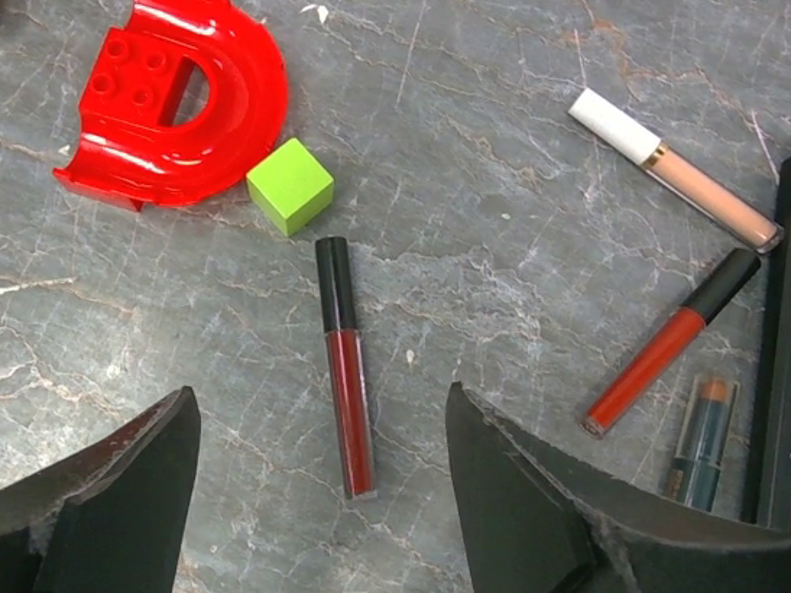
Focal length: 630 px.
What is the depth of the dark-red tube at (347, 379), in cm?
24.6
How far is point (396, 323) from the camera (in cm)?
25.9
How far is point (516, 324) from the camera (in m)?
0.262
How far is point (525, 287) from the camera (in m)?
0.265
